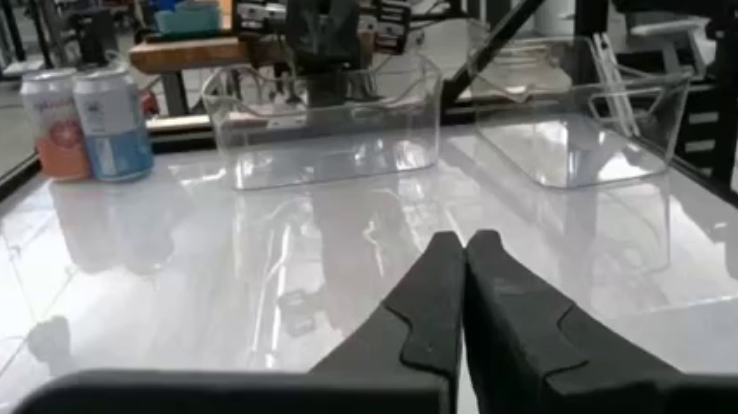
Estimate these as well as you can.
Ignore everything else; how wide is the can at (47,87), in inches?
approx. 2 inches
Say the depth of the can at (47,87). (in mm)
approx. 628 millimetres
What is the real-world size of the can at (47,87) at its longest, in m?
approx. 0.13 metres
